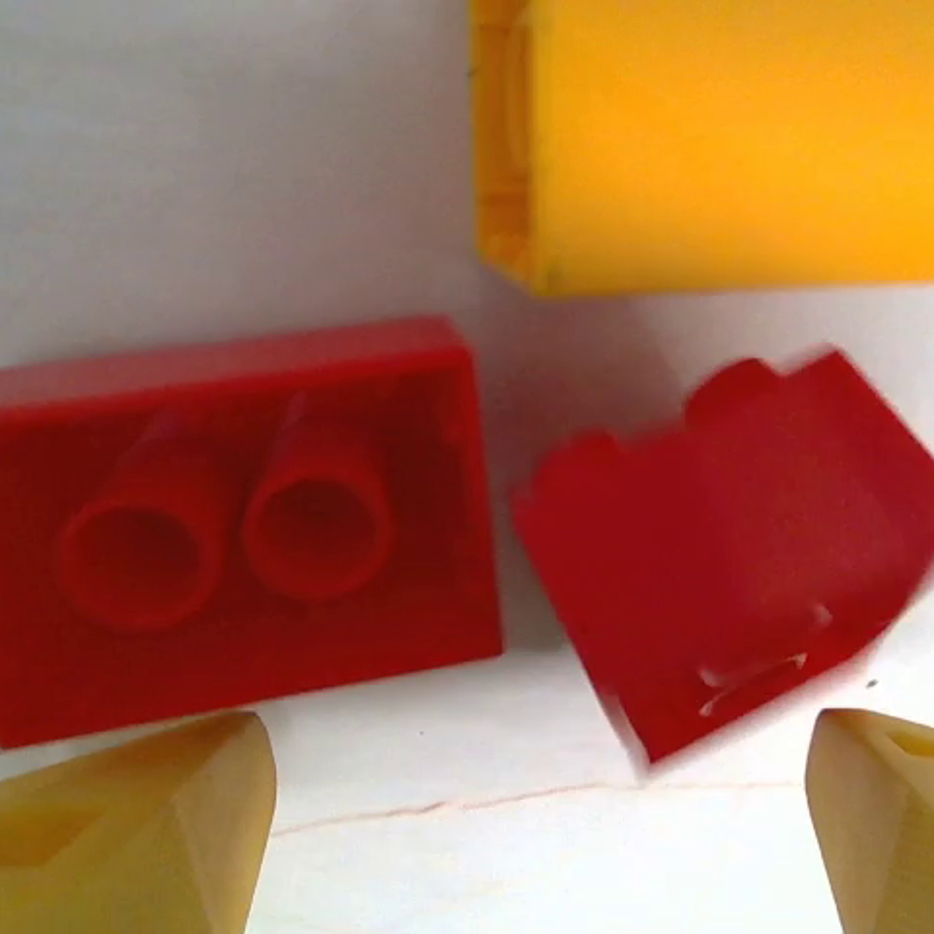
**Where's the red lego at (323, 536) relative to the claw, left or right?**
From what I can see, left.

